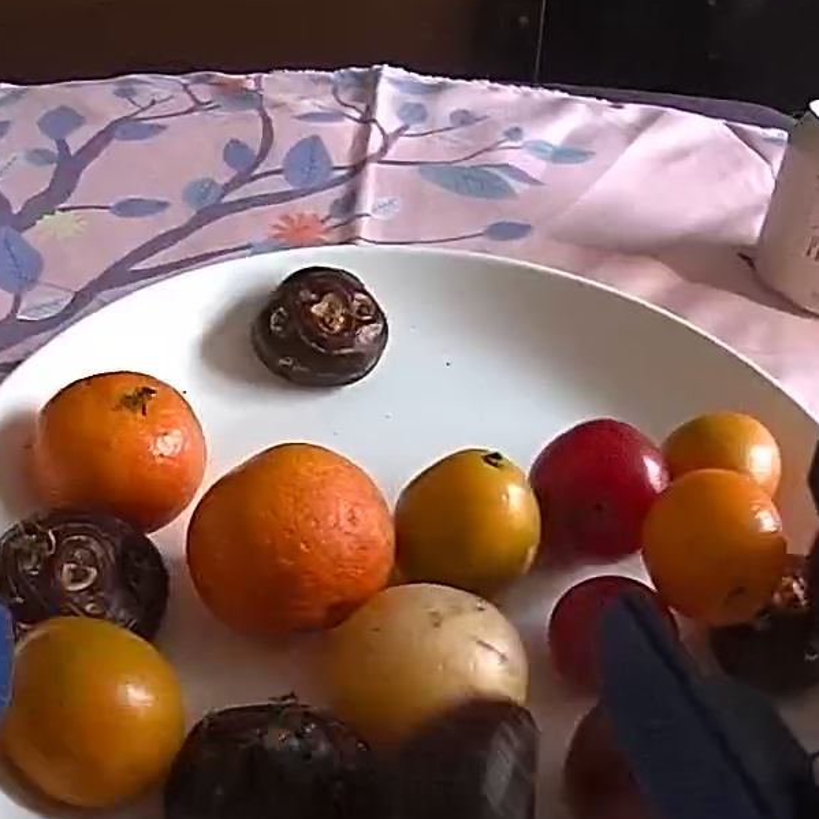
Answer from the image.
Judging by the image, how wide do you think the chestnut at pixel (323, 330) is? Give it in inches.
1.6 in

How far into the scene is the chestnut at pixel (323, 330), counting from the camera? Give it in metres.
0.266 m

